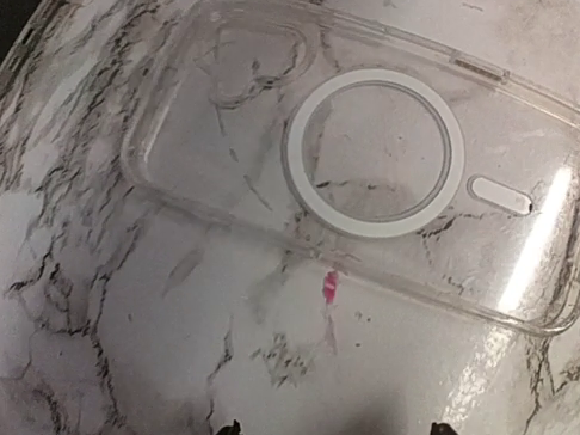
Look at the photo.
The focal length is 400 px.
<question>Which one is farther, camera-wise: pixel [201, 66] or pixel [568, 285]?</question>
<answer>Pixel [201, 66].</answer>
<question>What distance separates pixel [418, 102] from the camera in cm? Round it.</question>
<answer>12 cm.</answer>
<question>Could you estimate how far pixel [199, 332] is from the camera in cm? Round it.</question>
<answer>12 cm.</answer>
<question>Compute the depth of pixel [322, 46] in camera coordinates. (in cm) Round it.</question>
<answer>13 cm.</answer>
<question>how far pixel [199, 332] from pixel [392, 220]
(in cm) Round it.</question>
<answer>7 cm.</answer>
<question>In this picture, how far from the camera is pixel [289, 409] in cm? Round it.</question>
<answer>11 cm.</answer>
